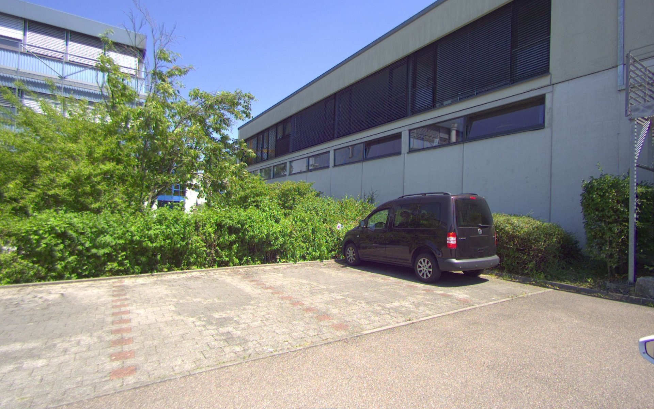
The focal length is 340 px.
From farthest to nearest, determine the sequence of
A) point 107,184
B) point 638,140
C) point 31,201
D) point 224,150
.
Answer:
1. point 224,150
2. point 107,184
3. point 31,201
4. point 638,140

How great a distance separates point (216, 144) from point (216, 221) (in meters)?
3.41

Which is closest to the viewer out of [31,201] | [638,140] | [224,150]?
[638,140]

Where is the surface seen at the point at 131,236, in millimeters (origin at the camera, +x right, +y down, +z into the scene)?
(-4215, 593, 7134)

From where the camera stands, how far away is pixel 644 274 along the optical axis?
6.09 m

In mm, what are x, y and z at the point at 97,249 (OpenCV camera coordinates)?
(-4704, 835, 6809)

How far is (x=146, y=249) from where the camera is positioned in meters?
7.43

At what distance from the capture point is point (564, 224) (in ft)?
30.0

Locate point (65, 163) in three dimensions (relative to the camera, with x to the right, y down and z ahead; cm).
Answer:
(-579, -91, 736)

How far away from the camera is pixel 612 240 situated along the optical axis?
6786mm

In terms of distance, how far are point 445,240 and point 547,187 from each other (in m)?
4.96

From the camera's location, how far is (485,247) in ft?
22.4

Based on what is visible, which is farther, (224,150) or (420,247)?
(224,150)

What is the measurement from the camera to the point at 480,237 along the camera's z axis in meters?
7.03

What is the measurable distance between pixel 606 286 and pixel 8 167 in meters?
12.4

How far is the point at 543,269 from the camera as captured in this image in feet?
24.0

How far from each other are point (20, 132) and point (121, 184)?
2408mm

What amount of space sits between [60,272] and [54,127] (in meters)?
3.59

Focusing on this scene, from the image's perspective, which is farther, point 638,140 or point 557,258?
point 557,258

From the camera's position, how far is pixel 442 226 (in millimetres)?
6819

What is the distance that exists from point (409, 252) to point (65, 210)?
7.43m

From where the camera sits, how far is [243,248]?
881 cm

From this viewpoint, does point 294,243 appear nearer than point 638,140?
No
